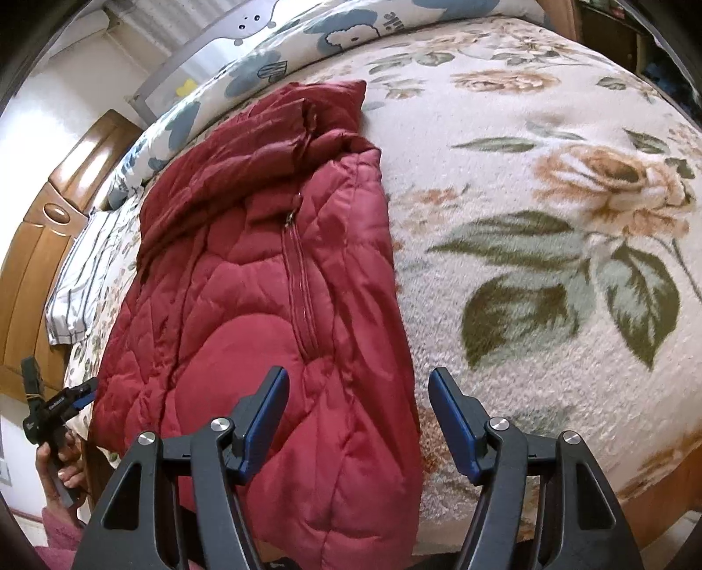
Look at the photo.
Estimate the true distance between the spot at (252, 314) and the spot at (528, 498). 22.5 centimeters
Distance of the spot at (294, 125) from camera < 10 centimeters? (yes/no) No
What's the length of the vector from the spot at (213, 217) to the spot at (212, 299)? 14.8 centimeters
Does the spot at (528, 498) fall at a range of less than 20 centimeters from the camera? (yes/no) Yes
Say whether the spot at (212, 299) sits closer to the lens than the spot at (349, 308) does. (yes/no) No
